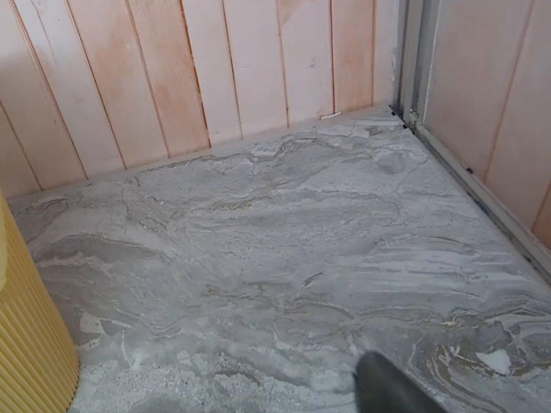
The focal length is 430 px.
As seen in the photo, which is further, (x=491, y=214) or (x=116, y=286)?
(x=491, y=214)

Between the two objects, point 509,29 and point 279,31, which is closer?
point 509,29

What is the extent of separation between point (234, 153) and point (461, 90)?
0.285 meters

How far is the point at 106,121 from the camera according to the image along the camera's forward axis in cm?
57.8

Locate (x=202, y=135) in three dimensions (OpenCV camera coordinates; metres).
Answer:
(-0.111, -0.100, 0.637)

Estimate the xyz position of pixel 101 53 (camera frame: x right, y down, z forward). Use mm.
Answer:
(-226, -188, 509)

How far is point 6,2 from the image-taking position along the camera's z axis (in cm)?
43.1

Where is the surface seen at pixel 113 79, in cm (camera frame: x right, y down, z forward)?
(-22.1, -16.1, 53.9)

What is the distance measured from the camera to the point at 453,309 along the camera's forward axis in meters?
0.457

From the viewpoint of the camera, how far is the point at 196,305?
1.527 ft

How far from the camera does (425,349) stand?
43.5cm

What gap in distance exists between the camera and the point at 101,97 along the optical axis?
55.0cm

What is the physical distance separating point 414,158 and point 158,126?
0.334 meters

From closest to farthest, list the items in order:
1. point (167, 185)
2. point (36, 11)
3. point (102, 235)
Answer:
point (36, 11), point (102, 235), point (167, 185)

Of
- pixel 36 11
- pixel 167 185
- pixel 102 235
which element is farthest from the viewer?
pixel 167 185

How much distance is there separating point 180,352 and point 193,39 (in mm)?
351

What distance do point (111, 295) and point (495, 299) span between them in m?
0.369

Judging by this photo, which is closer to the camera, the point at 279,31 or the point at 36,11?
the point at 36,11

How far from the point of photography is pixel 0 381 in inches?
11.88

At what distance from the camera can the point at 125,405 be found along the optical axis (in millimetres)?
401

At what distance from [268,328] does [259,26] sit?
33.9 cm

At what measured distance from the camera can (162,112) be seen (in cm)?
59.3

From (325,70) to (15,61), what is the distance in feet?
1.395
